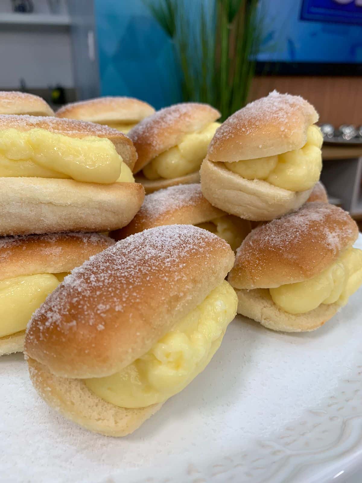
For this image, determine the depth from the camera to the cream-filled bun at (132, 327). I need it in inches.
7.9 inches
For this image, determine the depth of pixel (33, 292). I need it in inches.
9.9 inches
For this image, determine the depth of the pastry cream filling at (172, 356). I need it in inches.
8.2 inches
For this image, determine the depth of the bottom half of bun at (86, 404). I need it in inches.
8.3 inches
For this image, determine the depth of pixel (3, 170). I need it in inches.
9.8 inches
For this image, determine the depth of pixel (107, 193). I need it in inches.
10.3 inches
